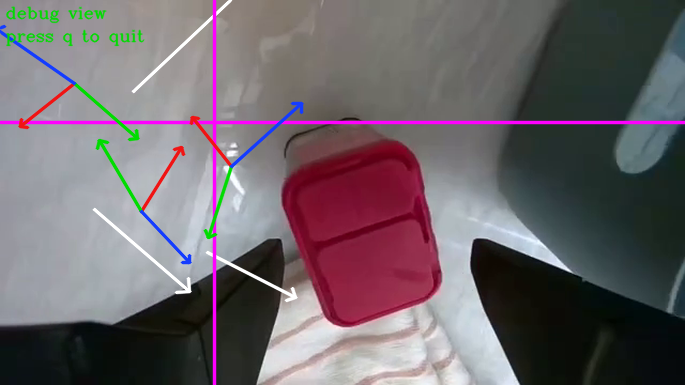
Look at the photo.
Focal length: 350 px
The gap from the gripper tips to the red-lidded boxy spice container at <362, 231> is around 0.4 in.
